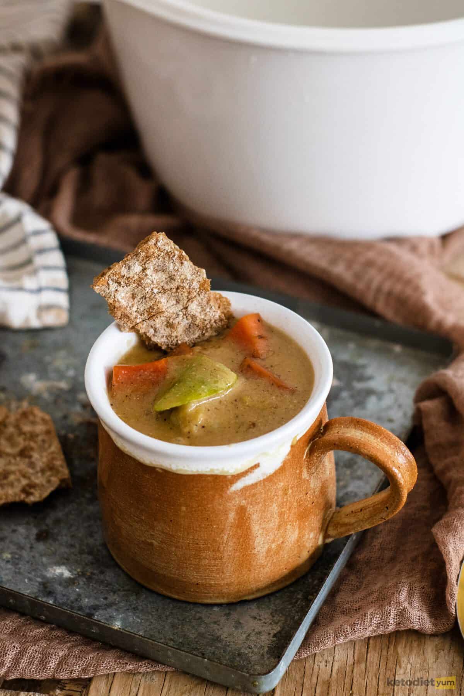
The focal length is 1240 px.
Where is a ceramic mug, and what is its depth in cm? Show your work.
Pixel: (235, 484)
Opposite edges: (101, 504), (413, 459)
Apparent size = √((413 - 101)² + (504 - 459)²) = 315 px
Physical size ≈ 11.5 cm
Depth = focal length × physical size / apparent size = 1240 × 11.5 / 315 = 45.3 cm
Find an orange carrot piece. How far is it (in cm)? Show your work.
Pixel: (140, 374)
Opposite edges: (113, 378), (167, 369)
Apparent size = √((167 - 113)² + (378 - 369)²) = 55 px
Physical size ≈ 2.1 cm
Depth = focal length × physical size / apparent size = 1240 × 2.1 / 55 = 47.3 cm
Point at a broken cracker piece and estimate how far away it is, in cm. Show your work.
Pixel: (162, 294)
Opposite edges: (110, 266), (222, 328)
Apparent size = √((222 - 110)² + (328 - 266)²) = 128 px
Physical size ≈ 5.0 cm
Depth = focal length × physical size / apparent size = 1240 × 5.0 / 128 = 48.4 cm
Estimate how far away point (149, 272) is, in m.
0.48
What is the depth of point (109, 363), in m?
0.47
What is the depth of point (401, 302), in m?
0.63
